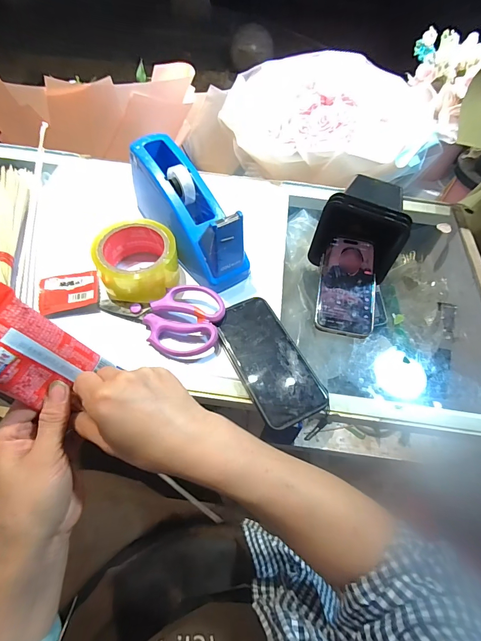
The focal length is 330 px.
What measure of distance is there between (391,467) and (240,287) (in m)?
0.782

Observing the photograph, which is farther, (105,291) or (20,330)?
(105,291)

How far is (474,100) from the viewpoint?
0.485 metres

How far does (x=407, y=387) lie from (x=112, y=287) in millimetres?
405

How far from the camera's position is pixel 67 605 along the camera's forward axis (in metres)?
0.401

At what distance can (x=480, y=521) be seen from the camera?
76.5cm

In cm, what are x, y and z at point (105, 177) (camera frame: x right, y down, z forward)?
(-24.9, -26.3, 60.7)

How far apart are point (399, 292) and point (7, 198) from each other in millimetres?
616

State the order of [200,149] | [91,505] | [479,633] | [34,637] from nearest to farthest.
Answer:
1. [479,633]
2. [34,637]
3. [91,505]
4. [200,149]

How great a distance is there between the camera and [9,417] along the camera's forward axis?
0.790 feet

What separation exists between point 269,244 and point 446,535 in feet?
2.787

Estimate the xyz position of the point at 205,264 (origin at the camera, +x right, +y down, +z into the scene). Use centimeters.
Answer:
(-4.4, -7.1, 41.9)

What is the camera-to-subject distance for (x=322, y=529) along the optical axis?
0.250 m

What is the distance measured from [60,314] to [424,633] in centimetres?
44.5

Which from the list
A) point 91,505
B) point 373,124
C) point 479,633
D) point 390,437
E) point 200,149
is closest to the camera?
point 479,633

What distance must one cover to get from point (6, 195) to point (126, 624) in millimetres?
597

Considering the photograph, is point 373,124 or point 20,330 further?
point 373,124

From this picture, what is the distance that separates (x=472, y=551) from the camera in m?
0.755

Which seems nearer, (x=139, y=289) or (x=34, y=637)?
(x=34, y=637)

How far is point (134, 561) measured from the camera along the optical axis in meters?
0.427

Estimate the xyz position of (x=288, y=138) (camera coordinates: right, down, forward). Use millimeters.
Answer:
(108, -413, 748)

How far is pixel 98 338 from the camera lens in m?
0.504

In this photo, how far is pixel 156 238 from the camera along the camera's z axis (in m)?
0.448
